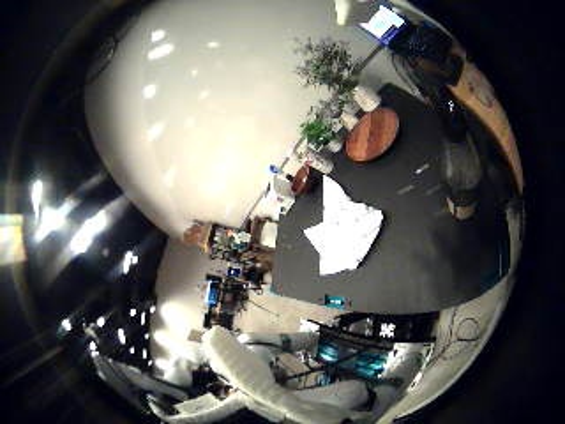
How far does the spot at pixel <173, 179> lie from the point of view of this shot? around 56 inches
Which of these is closer to the viewer: the spot at pixel <313, 211> or the spot at pixel <320, 272>? the spot at pixel <320, 272>
Give the depth of the spot at pixel <170, 205> relative to the camera. around 80 inches
